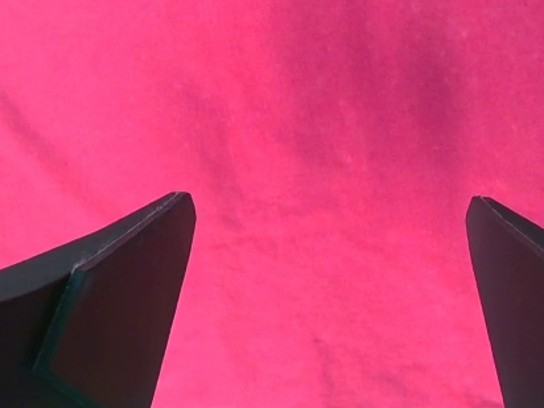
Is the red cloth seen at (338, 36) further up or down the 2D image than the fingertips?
up
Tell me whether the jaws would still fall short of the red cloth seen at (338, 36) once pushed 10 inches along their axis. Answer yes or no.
no
